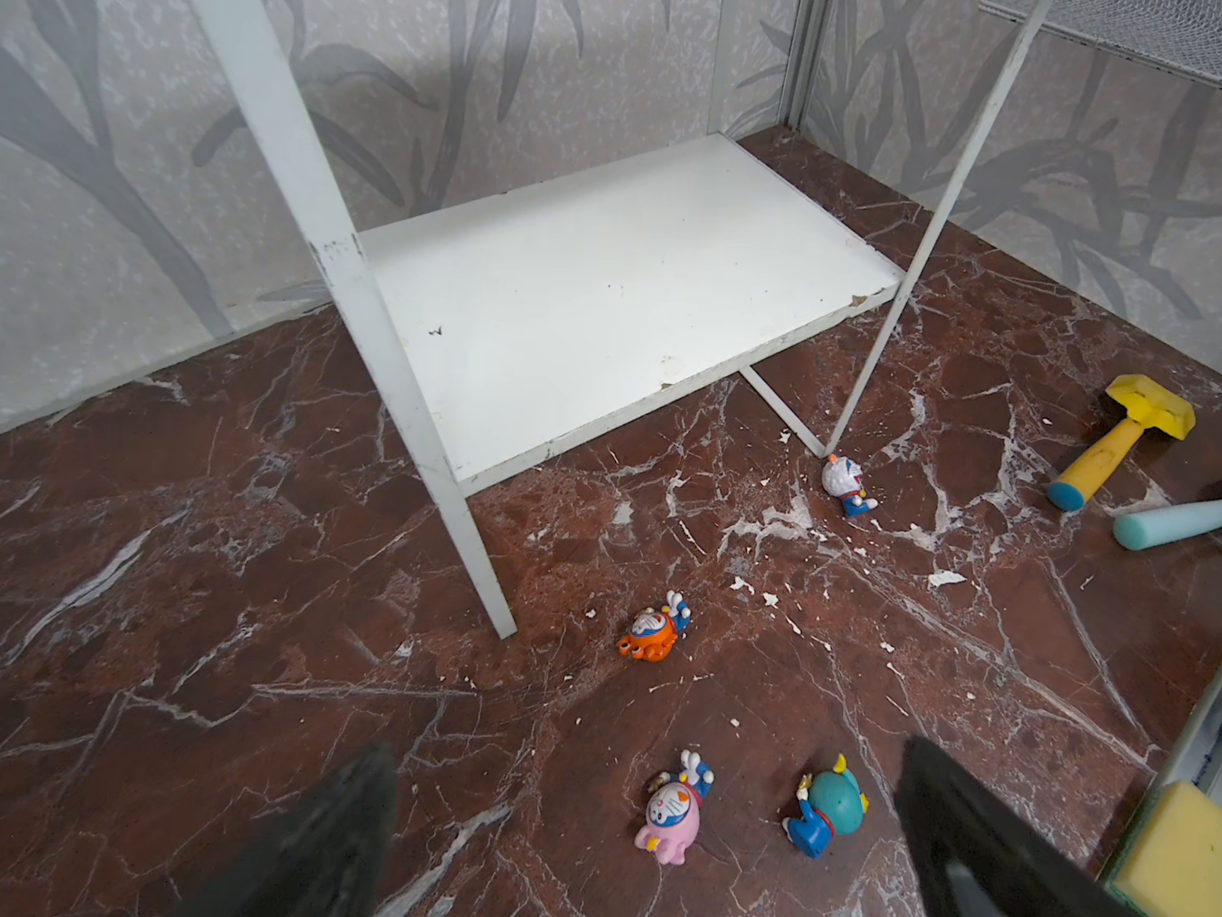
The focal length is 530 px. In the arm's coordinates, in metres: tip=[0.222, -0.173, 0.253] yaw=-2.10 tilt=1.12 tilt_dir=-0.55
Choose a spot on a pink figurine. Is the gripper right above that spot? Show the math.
Pink figurine: pixel (673, 813)
Spot straight below the gripper: (630, 862)
Offset right in the picture ≈ 0.022 m
Offset up in the picture ≈ 0.018 m
Picture right, in the arm's axes = (cos(yaw), sin(yaw)) = (cos(-2.10), sin(-2.10)) = (-0.505, -0.863)
Picture up, in the arm's axes = (-sin(yaw), cos(yaw)) = (0.863, -0.505)
Move = offset right × picture right + offset up × picture up = 0.022 × (-0.505, -0.863) + 0.018 × (0.863, -0.505) = (0.004, -0.028) m
New position = tip + move = (0.222, -0.173) + (0.004, -0.028) = (0.226, -0.201) m
Length of the move = √(0.004² + (-0.028)²) = 0.028 m
Lined up (within 0.02 m)? 0.028 ≥ 0.02, so no
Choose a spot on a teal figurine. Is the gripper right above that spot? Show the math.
Teal figurine: pixel (830, 797)
Spot straight below the gripper: (630, 862)
Offset right in the picture ≈ 0.110 m
Offset up in the picture ≈ 0.025 m
Picture right, in the arm's axes = (cos(yaw), sin(yaw)) = (cos(-2.10), sin(-2.10)) = (-0.505, -0.863)
Picture up, in the arm's axes = (-sin(yaw), cos(yaw)) = (0.863, -0.505)
Move = offset right × picture right + offset up × picture up = 0.110 × (-0.505, -0.863) + 0.025 × (0.863, -0.505) = (-0.034, -0.108) m
New position = tip + move = (0.222, -0.173) + (-0.034, -0.108) = (0.188, -0.281) m
Length of the move = √((-0.034)² + (-0.108)²) = 0.113 m
Lined up (within 0.02 m)? 0.113 ≥ 0.02, so no
